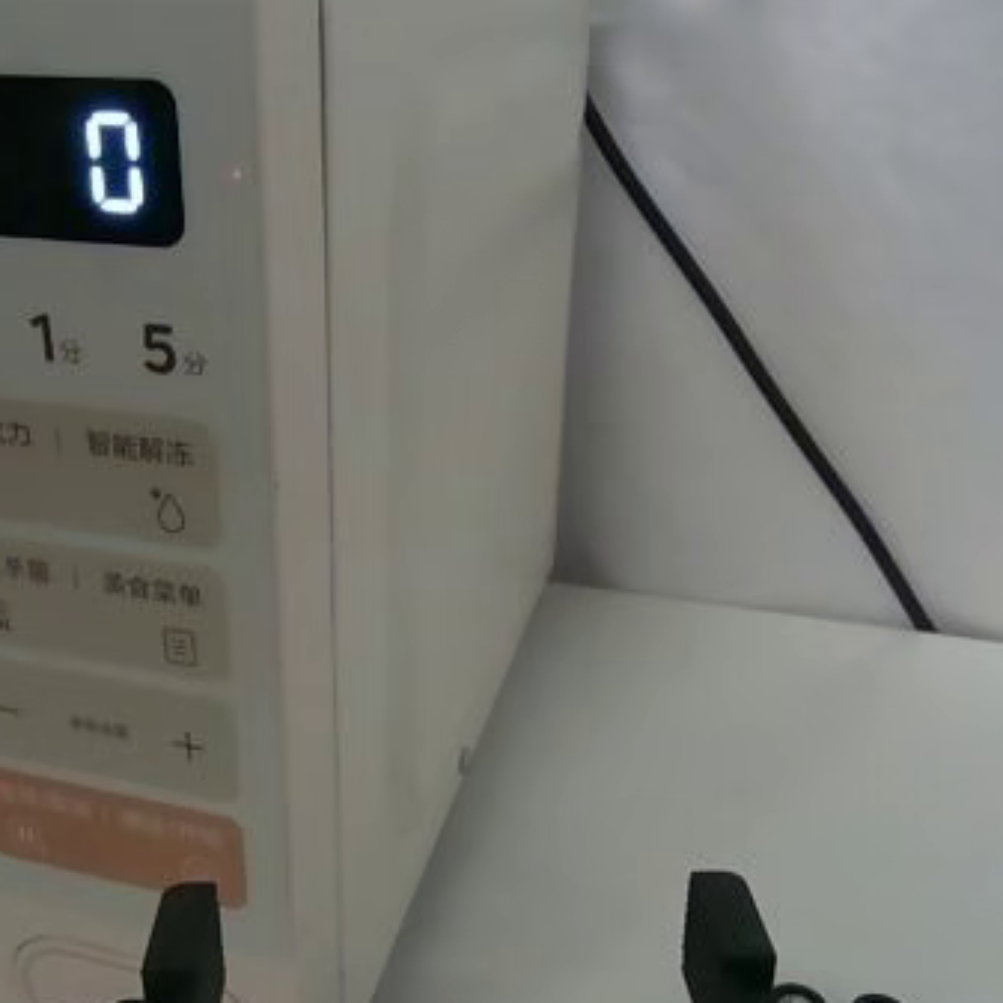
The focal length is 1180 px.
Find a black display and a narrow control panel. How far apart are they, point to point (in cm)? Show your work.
Black display: pixel (25, 162), depth ~ 17.7 cm
Narrow control panel: pixel (58, 489), depth ~ 20.1 cm
Difference in the image plane ~ 4.9 cm
Depth difference = 20.1 - 17.7 = 2.4 cm
Total distance = sqrt(difference in the image plane**2 + depth difference**2) = sqrt(4.9**2 + 2.4**2) = 5.5 cm
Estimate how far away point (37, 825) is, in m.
0.238
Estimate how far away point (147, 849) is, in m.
0.232
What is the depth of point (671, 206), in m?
0.439
